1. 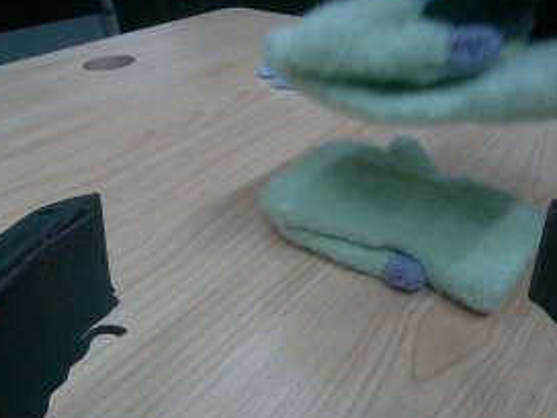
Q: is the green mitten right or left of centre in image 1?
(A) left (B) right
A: B
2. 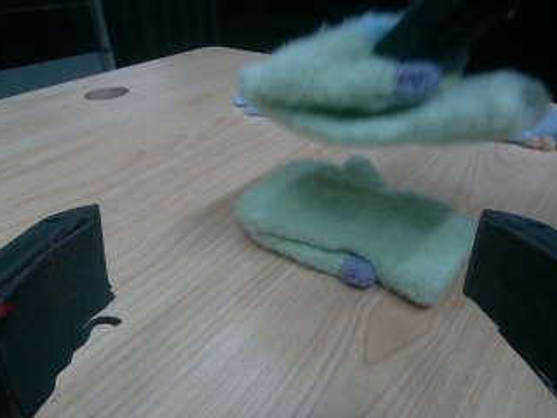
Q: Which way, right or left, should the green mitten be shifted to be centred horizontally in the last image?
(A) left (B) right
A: A
